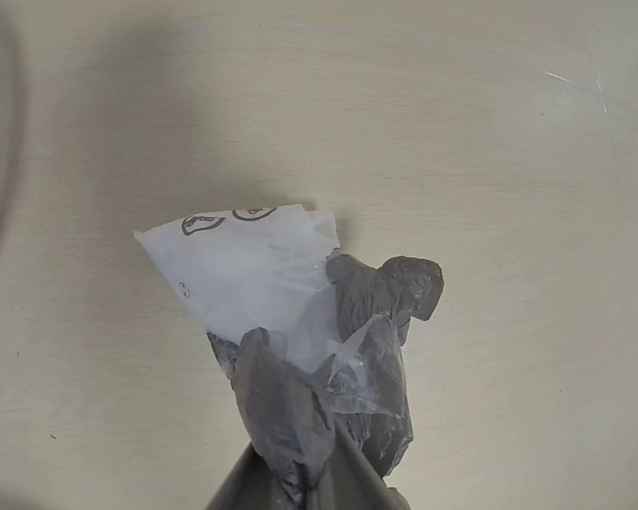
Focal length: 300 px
the spot at pixel 457,308 distance from viewpoint = 22.7 cm
farthest of the spot at pixel 102,128 and the spot at pixel 307,34 = the spot at pixel 307,34
the spot at pixel 404,179 z-depth = 21.4 cm
the spot at pixel 248,112 observed depth = 18.9 cm
distance from camera to the spot at pixel 109,447 = 16.9 cm
the spot at pixel 371,145 depth value = 20.8 cm
